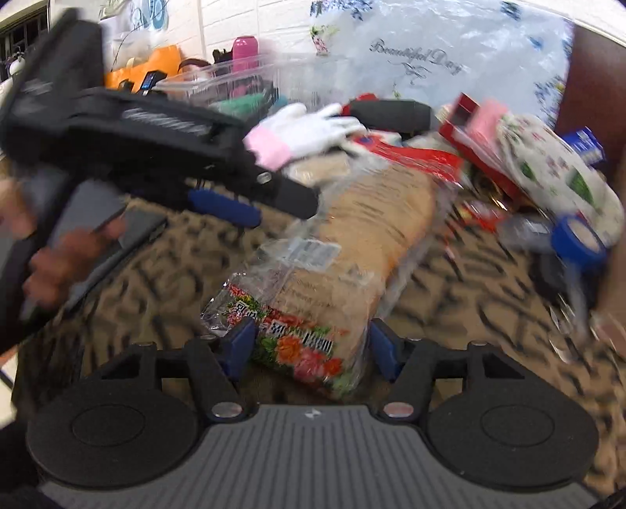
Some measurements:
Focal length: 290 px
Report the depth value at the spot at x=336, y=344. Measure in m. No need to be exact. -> About 0.13 m.
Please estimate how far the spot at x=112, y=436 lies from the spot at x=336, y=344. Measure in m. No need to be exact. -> roughly 0.11 m
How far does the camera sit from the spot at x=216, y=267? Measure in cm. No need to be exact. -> That's 21 cm.
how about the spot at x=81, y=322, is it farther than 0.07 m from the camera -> Yes.
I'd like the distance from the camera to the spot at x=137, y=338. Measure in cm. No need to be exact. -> It's about 16 cm away.
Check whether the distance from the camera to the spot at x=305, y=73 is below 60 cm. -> Yes.
